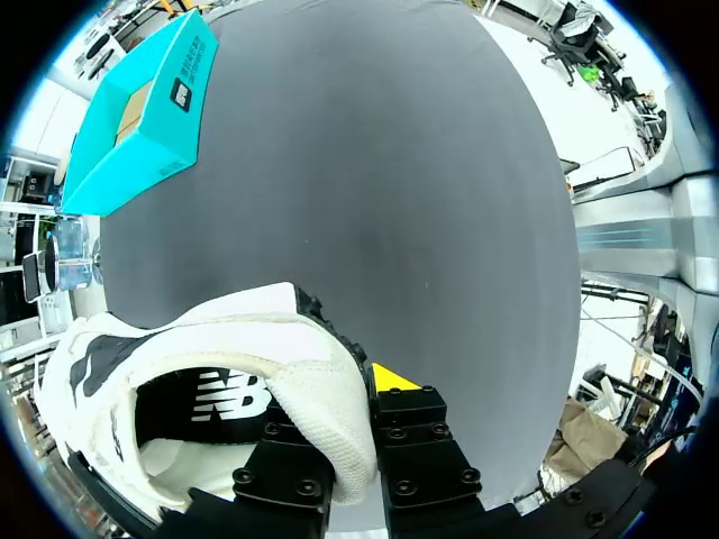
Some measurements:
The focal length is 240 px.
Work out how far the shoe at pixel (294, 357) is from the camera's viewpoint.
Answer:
7.7 cm
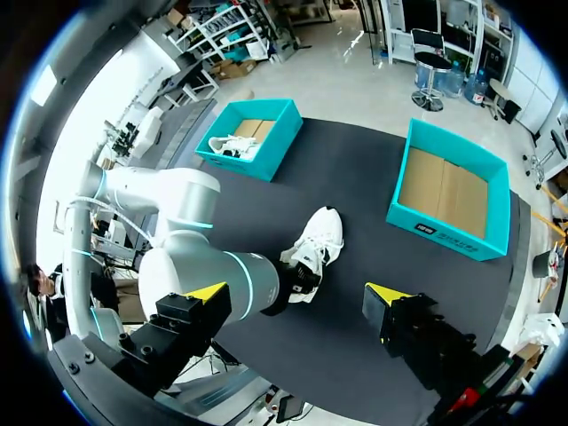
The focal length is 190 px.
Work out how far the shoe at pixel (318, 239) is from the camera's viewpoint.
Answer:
48.5 cm
